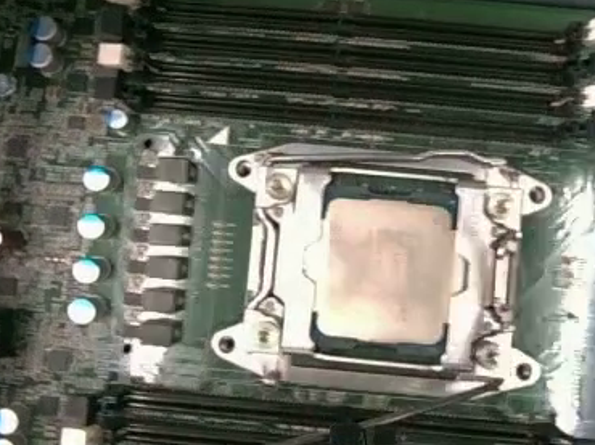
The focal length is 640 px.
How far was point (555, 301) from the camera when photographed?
0.199m

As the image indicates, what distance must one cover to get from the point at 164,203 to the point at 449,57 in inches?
3.98

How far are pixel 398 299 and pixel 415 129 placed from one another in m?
0.054

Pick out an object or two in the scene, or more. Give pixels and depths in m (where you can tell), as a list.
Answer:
- cpu cover (274,249): 0.200 m
- thin lever wire (425,408)

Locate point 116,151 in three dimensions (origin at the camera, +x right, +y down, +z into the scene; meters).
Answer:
(-0.058, -0.023, 0.209)

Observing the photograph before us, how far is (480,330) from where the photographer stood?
0.636ft

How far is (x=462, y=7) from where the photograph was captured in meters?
0.202

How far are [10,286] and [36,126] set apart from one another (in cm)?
5.3

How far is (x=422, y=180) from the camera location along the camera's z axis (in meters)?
0.197

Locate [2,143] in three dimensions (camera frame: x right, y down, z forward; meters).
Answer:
(-0.096, -0.026, 0.211)

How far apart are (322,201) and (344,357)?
4.9 cm

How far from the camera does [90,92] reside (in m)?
0.210

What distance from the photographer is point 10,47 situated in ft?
0.696

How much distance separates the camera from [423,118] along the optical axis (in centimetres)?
20.1

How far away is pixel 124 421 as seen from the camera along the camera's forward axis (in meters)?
0.200
